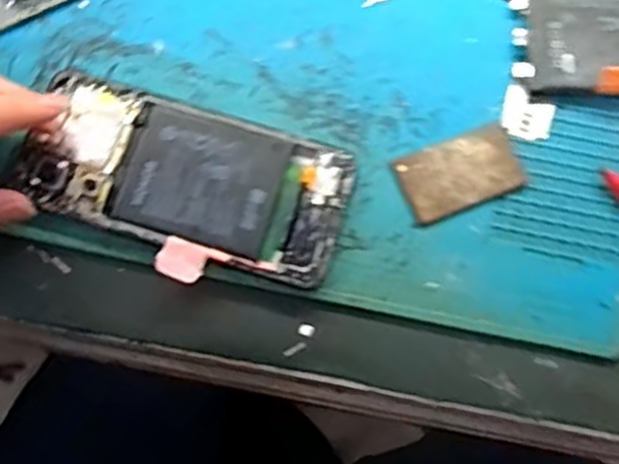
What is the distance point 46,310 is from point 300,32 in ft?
0.628

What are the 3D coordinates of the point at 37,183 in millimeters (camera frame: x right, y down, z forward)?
(-131, -24, 380)

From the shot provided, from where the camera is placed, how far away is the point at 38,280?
37.8cm

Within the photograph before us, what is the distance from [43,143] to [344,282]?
16.3 cm

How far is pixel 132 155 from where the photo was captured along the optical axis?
38.7 cm

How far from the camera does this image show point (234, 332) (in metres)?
0.375

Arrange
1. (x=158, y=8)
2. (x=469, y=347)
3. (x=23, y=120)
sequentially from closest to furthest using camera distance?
(x=23, y=120)
(x=469, y=347)
(x=158, y=8)

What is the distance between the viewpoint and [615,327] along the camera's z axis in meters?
0.382

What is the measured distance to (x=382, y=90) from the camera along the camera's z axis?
1.353ft

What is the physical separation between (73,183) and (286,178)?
10.3cm

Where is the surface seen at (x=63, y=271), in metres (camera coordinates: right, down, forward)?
(-0.119, 0.019, 0.380)

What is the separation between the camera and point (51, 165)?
383mm

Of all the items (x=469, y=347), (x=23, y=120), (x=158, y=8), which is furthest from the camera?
(x=158, y=8)

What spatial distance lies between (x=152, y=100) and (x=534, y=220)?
20.0 centimetres

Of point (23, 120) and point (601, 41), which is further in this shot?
point (601, 41)

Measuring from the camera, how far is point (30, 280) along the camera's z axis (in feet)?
1.238

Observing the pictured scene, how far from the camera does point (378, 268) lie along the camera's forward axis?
38.4 centimetres

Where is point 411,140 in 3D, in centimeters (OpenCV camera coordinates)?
(5.2, -4.6, 40.4)

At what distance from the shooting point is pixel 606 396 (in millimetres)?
374

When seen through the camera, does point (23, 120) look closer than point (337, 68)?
Yes

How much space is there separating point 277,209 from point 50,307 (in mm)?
119

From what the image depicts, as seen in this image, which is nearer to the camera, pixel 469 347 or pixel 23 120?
pixel 23 120

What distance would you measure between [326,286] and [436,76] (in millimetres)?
128
